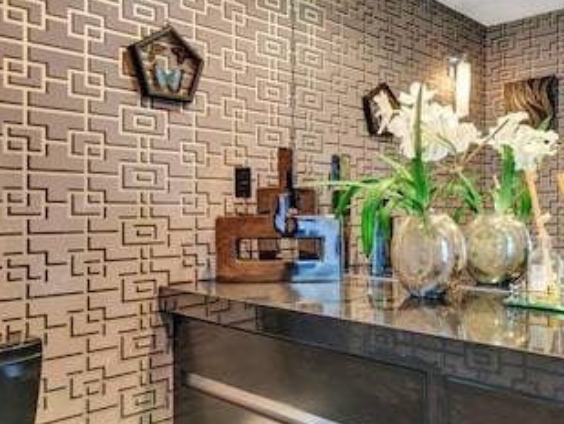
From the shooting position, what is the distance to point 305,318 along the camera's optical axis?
54.9 inches

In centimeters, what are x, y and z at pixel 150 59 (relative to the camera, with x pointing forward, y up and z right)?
(196, 48, -40)

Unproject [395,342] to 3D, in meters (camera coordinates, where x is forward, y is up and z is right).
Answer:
(1.17, -0.28, 0.25)

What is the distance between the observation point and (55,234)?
178cm

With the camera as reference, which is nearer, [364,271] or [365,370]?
[365,370]

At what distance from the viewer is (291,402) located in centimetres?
148

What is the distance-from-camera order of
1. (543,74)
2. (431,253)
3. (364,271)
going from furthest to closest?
(364,271) → (543,74) → (431,253)

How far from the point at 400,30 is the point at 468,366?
67.2 inches

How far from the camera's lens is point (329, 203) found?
7.75 ft

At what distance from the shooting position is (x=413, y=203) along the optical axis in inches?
61.0

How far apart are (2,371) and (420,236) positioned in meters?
1.14

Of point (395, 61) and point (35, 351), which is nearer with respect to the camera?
point (35, 351)

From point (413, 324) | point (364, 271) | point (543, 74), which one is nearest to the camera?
point (413, 324)

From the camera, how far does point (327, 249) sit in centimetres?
207

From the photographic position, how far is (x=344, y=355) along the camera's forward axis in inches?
51.7

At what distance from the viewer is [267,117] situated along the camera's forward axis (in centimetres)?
226

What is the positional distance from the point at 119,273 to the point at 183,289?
0.20 m

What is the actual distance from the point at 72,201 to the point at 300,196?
82cm

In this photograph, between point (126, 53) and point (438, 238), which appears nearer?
point (438, 238)

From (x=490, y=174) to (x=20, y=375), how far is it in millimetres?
1408

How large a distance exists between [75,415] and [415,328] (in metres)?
1.16

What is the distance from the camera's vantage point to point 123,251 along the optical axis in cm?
191

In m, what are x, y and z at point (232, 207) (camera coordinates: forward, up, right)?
(2.17, 0.01, -0.17)
